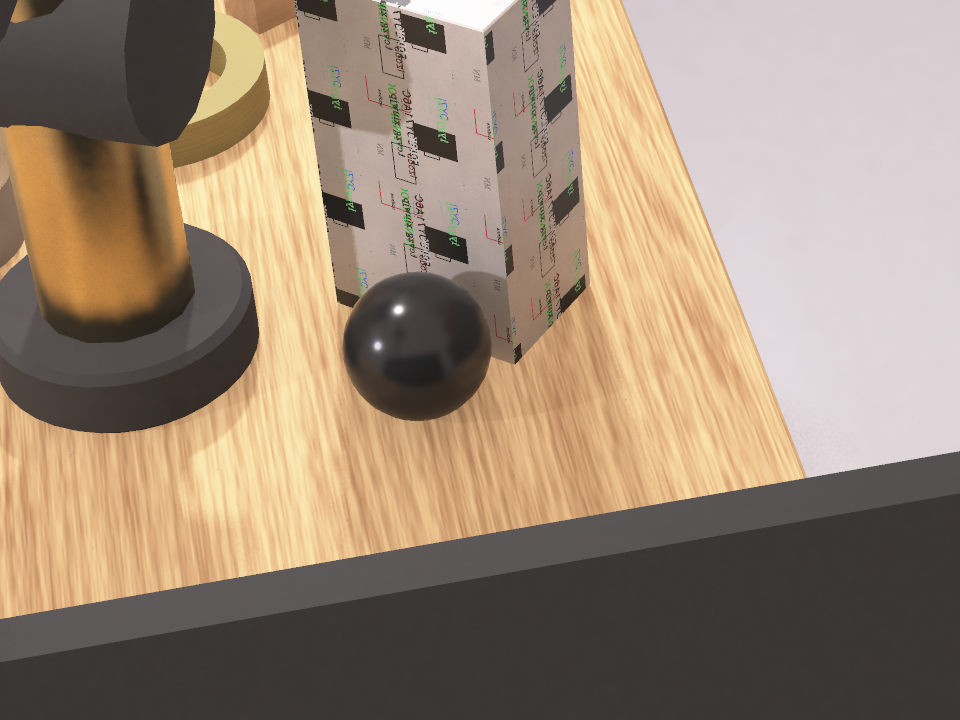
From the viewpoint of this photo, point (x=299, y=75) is 1.5 metres away.
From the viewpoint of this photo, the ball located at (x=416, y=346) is 1.3 metres away.
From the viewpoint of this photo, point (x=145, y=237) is 1.3 metres away.
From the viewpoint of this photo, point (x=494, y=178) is 1.3 metres away.
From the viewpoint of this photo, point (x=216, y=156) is 1.5 metres away.
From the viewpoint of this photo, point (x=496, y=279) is 1.3 metres away.
